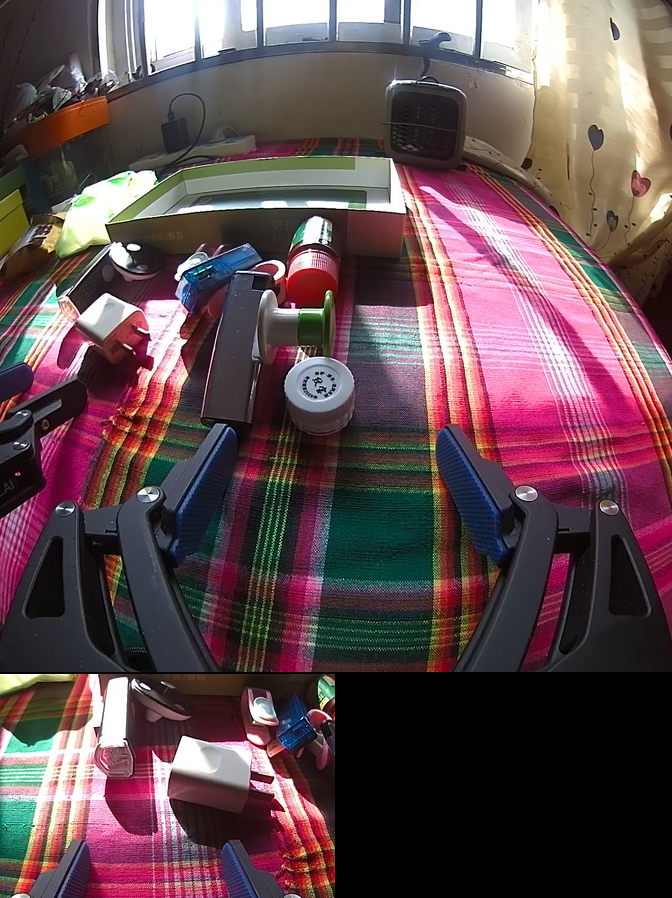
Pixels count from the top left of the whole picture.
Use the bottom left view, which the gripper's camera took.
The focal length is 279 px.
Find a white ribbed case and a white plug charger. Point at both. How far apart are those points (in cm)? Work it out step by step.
White ribbed case: at (114, 727), depth ~ 15.0 cm
White plug charger: at (209, 775), depth ~ 13.2 cm
Difference in the image plane ~ 5.5 cm
Depth difference = 15.0 - 13.2 = 1.8 cm
Total distance = sqrt(difference in the image plane**2 + depth difference**2) = sqrt(5.5**2 + 1.8**2) = 5.8 cm
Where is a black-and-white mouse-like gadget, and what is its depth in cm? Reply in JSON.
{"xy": [161, 699], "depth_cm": 17.2}
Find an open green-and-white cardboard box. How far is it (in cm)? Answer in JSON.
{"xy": [229, 674], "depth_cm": 19.9}
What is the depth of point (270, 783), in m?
0.14
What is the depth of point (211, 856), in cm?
12.5
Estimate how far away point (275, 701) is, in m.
0.21
